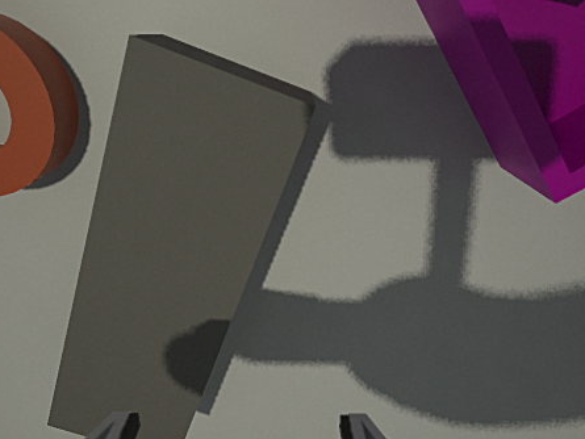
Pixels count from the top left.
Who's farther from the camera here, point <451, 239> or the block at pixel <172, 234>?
For point <451, 239> versus the block at pixel <172, 234>, the deeper object is point <451, 239>.
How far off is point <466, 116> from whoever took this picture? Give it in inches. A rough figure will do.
Point <466, 116> sits 7 in from the camera.
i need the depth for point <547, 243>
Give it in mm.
From the viewpoint of this photo, point <547, 243> is 188 mm away.
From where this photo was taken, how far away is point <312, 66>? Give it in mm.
Point <312, 66> is at a depth of 163 mm.
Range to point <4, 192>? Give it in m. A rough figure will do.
Point <4, 192> has a depth from the camera of 0.16 m.
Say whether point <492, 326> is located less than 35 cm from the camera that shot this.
Yes.
